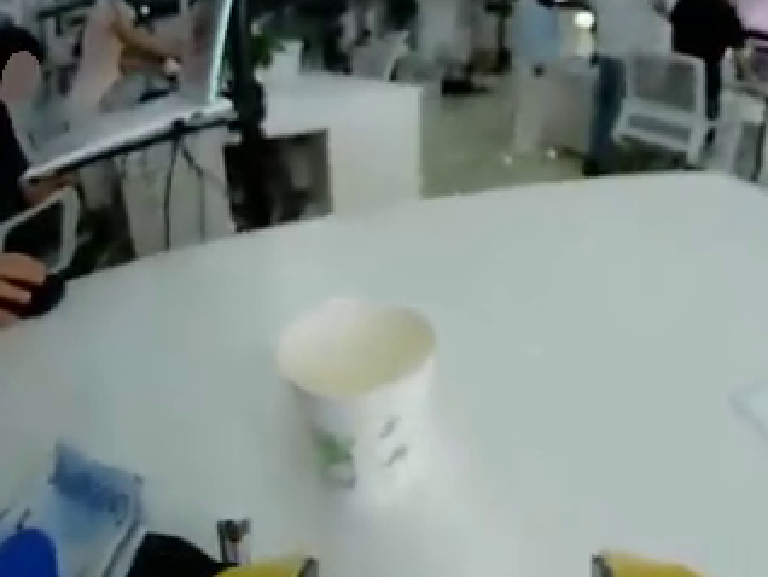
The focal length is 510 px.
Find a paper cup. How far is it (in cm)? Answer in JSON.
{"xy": [356, 360], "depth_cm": 22.6}
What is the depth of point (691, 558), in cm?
21.0
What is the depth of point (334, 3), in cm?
391.9
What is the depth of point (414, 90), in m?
1.820
